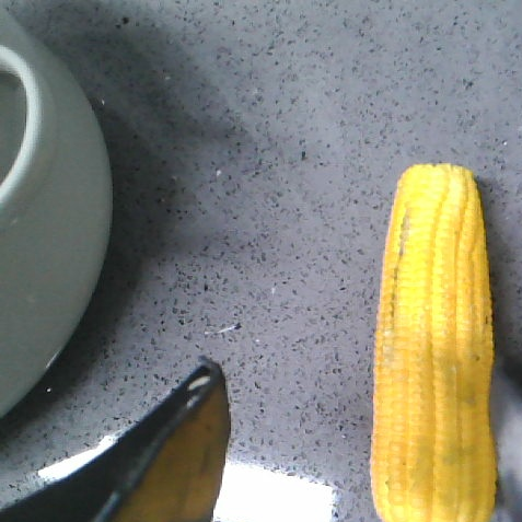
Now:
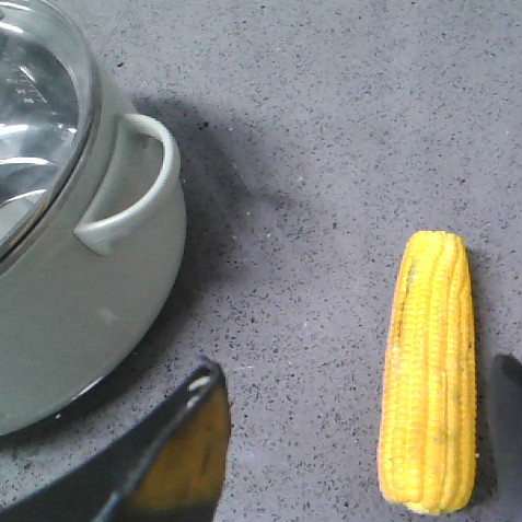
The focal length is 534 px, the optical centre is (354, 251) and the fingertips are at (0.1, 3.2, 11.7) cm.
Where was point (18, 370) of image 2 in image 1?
out of view
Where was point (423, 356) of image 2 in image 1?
[425, 346]
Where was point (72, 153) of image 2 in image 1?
out of view
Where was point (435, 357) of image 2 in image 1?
[441, 345]
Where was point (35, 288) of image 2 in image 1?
out of view
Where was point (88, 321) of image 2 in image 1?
out of view
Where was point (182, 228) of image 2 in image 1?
[106, 173]
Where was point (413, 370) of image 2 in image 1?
[412, 364]
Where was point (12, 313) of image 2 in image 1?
out of view
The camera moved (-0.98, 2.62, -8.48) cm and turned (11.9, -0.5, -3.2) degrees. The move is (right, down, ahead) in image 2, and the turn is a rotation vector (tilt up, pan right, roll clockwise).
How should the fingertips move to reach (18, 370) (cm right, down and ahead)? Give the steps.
Match in image 1: out of view, so can't triangulate
Depth by eye ≈ 26.1 cm
Right of the camera ≈ -16.2 cm
Down from the camera ≈ 5.8 cm
From the fingertips = (right, down, depth) − fingertips = (-16.2, 5.8, 26.1) − (0.1, 3.2, 11.7) = (-16.3, 2.6, 14.4) cm
Between the fingers? no
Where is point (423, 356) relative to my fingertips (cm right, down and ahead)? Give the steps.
Match in image 1: (425, 346)
Lens distortion: small
With the camera's turn undone = (425, 346) rotated by (-11.9, 0.5, 3.2) degrees = (425, 471)
Shift in y = 471 − 356 = 115 px
Pixels from centre = 471 − 251 = 220 px
Depth = (focal length × move down − pixels from centre × move ahead) / shift = (534 × 2.62 − 220 × (-8.48)) / 115 = (1399.08 − (-1865.6)) / 115 = 3264.68 / 115 = 28.4 cm
Right of the camera = (x − centre x) × depth / focal length = (423 − 354) × 28.4 / 534 = 3.7 cm
Down from the camera = (y − centre y) × depth / focal length = (356 − 251) × 28.4 / 534 = 5.6 cm
From the fingertips = (right, down, depth) − fingertips = (3.7, 5.6, 28.4) − (0.1, 3.2, 11.7) = (3.6, 2.4, 16.7) cm
Between the fingers? no
